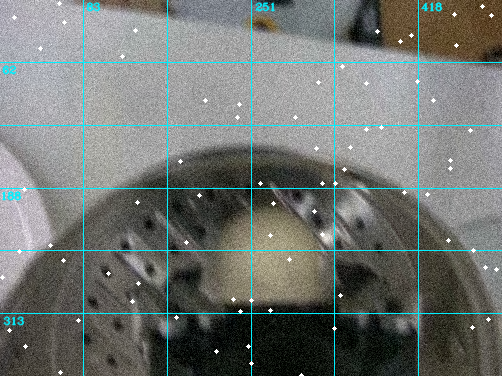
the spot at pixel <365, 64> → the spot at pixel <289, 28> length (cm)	51
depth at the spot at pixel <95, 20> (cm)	35
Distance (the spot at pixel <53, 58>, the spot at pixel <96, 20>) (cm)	6
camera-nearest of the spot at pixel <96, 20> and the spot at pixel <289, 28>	spot at pixel <96, 20>
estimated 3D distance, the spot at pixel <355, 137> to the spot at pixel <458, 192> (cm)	16
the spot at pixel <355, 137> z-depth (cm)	40
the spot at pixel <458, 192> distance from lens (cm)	43
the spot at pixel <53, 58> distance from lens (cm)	35
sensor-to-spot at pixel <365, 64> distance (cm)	40
